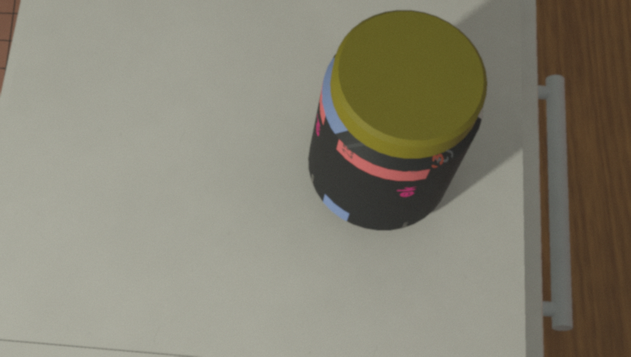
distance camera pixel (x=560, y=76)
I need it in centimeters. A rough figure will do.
approx. 62 cm
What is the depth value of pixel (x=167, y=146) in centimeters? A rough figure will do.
approx. 51 cm
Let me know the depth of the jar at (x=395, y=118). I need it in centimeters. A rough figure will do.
approx. 42 cm
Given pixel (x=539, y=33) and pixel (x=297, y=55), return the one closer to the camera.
pixel (x=297, y=55)
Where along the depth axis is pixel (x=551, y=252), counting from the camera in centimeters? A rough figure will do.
approx. 58 cm
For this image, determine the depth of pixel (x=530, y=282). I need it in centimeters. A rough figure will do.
approx. 51 cm
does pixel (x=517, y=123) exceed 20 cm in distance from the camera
yes
